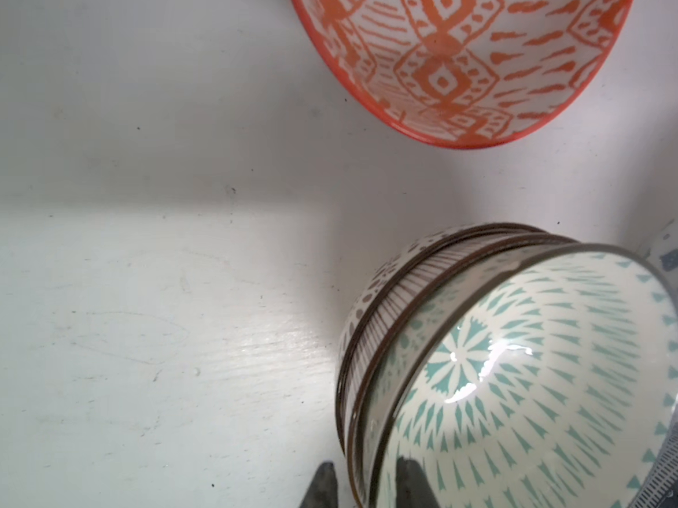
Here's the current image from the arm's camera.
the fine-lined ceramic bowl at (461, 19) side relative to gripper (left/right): right
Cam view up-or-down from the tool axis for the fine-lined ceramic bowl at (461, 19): up
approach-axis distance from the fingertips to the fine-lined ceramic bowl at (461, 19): 11.7 centimetres
